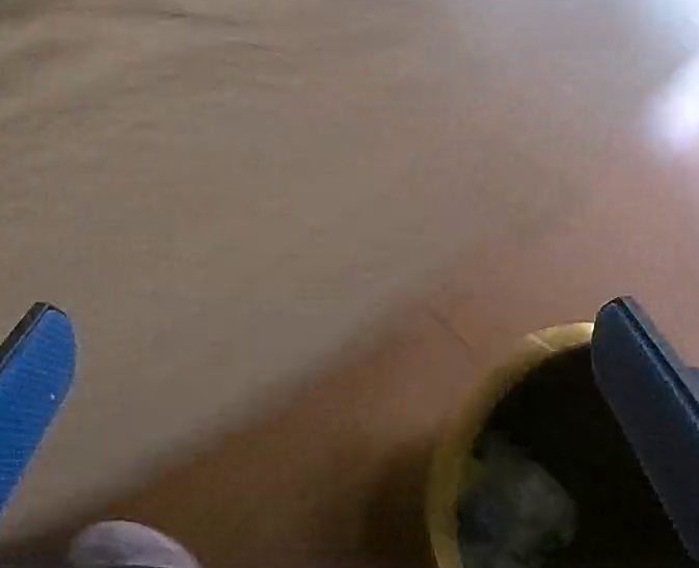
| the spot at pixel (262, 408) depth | 0.20 m |
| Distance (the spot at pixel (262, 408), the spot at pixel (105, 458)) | 0.05 m |
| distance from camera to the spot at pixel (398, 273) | 0.22 m |
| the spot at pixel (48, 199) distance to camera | 0.20 m |
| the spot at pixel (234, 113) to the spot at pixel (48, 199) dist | 0.08 m |
